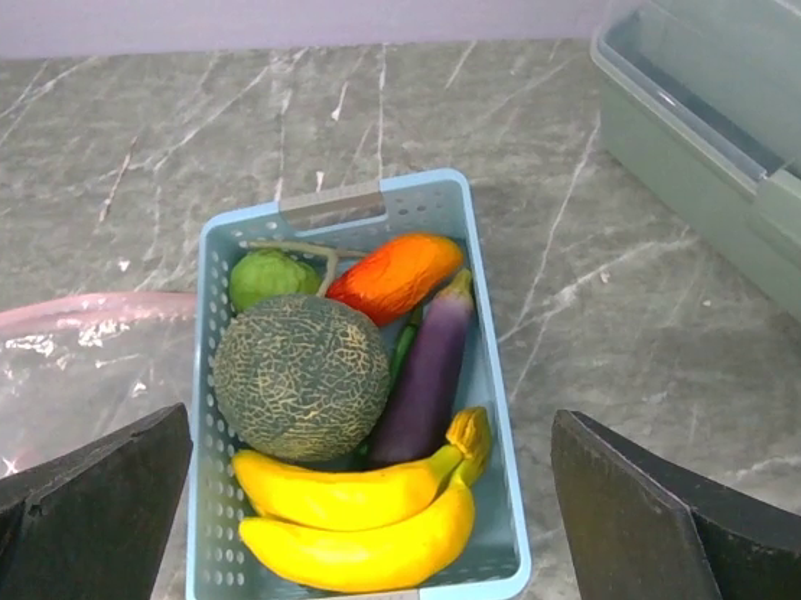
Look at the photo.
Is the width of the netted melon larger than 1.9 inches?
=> yep
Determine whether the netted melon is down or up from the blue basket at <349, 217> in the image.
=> down
